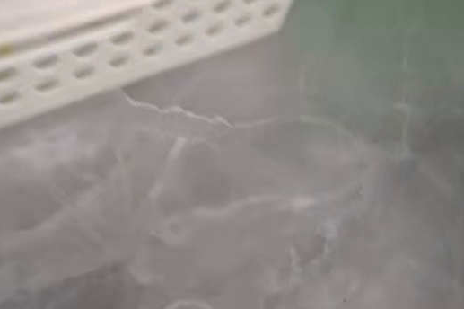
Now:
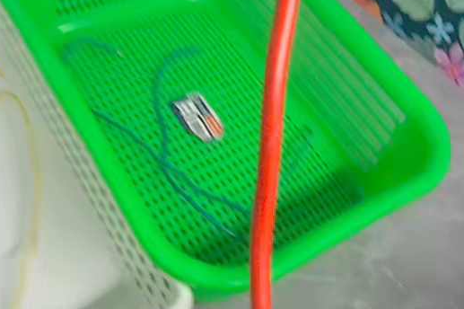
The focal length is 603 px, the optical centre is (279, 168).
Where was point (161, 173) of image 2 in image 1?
out of view
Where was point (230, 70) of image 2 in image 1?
out of view
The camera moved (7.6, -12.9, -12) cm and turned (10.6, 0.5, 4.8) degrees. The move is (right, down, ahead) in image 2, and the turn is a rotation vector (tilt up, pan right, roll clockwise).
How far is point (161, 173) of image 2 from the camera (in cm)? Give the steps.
In image 1: out of view, so can't triangulate
Depth by eye ~ 51.6 cm
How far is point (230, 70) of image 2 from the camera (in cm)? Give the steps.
In image 1: out of view, so can't triangulate
Depth by eye ~ 60.9 cm
